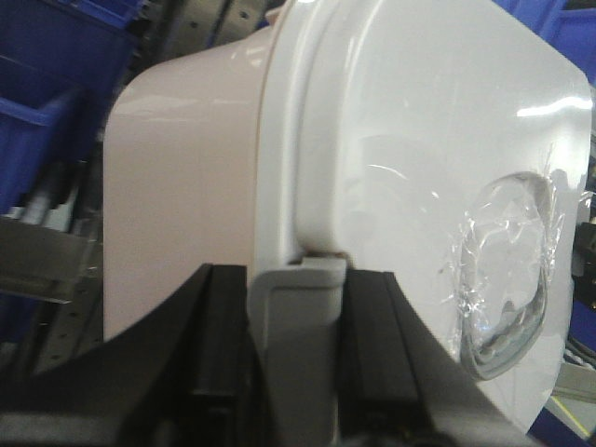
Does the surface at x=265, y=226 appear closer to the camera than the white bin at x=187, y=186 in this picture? Yes
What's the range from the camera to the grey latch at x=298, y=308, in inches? 4.0 inches
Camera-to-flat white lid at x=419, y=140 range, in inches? 5.8 inches
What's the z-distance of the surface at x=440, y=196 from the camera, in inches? 6.4 inches
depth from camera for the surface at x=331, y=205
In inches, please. 4.6 inches
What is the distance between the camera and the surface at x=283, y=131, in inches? 4.6 inches
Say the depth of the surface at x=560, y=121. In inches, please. 9.2 inches
